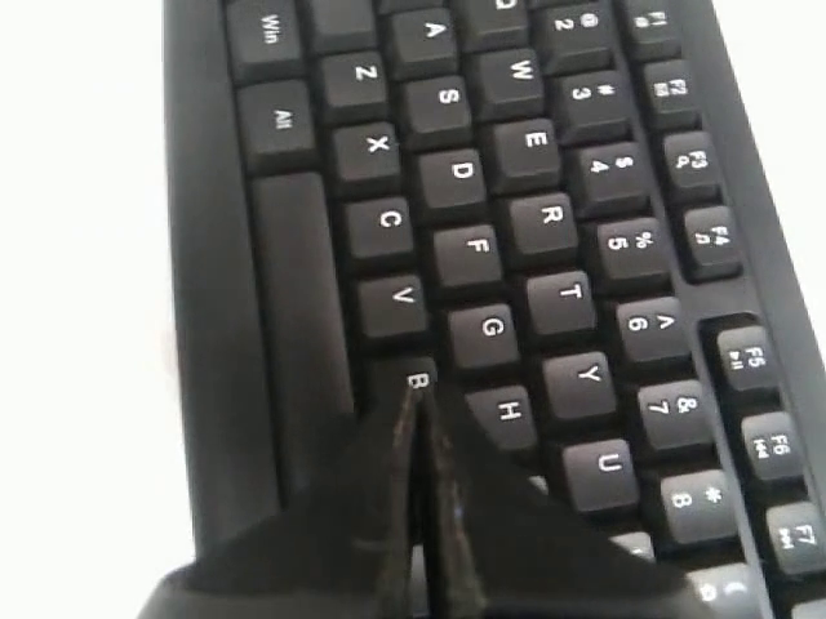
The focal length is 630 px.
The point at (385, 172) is 18 mm above the table.
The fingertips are 34 mm off the table.
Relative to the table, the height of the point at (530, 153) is 19 mm.
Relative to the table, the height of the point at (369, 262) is 17 mm.
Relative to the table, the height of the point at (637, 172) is 20 mm.
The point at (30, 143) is 0 mm above the table.
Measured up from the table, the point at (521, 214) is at 20 mm.
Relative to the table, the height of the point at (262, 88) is 16 mm.
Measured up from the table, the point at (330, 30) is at 17 mm.
